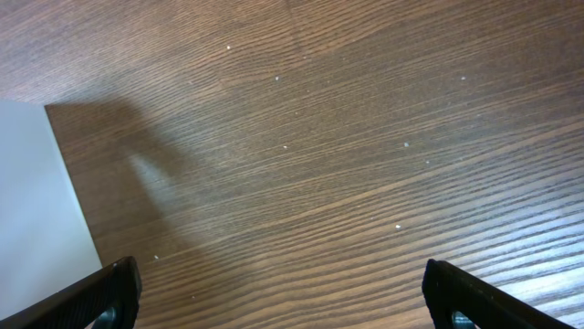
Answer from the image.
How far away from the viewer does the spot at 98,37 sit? Approx. 0.274 m
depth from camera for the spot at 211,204 Approx. 0.266 m
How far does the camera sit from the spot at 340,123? Approx. 0.247 m
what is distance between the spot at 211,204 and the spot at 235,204 Approx. 0.023 m
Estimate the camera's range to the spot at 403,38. Approx. 0.238 m
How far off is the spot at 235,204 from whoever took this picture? Approx. 0.263 m
